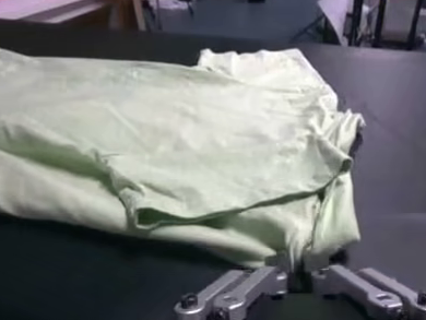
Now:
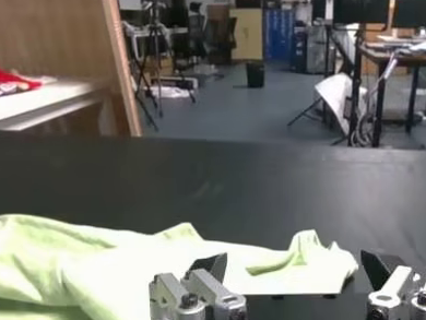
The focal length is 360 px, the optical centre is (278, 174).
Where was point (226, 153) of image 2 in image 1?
[234, 45]
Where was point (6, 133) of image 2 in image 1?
[45, 25]
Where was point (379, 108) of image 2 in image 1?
[378, 26]
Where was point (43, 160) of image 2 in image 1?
[86, 45]
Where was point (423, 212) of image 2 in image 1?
[379, 87]
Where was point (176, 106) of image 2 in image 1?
[174, 18]
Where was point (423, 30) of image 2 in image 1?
out of view
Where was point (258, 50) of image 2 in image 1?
out of view
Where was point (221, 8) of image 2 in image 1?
out of view
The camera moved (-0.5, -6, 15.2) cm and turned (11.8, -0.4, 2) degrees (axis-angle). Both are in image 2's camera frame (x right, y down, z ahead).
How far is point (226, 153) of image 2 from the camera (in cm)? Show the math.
Same point in image 1: (234, 45)
Lens distortion: small
Corrected for the turn = (234, 45) rotated by (-11.8, 0.4, -2) degrees = (236, 125)
Disparity in y = 125 - 153 = -28 px
Pixels from centre = 125 - 174 = -49 px
Depth = (focal length · move down - pixels from centre · move ahead) / disparity = (360 · (-6) - (-49) · 15.2) / (-28) = (-2160 - (-744.8)) / (-28) = -1415.2 / (-28) = 50.5 cm
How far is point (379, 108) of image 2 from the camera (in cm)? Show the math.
Same point in image 1: (378, 26)
Lens distortion: small
Corrected for the turn = (378, 26) rotated by (-11.8, 0.4, -2) degrees = (371, 104)
Disparity in x = 371 - 379 = -8 px, too small to triangulate
Depth ≈ 210.3 cm
